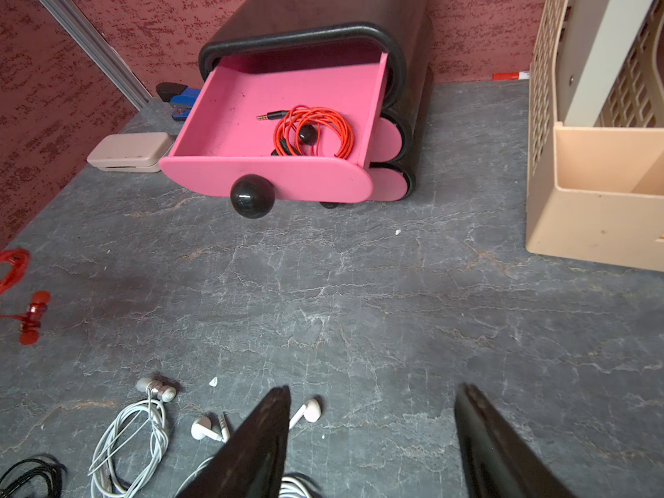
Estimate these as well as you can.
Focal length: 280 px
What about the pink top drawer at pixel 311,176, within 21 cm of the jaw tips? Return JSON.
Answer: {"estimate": true}
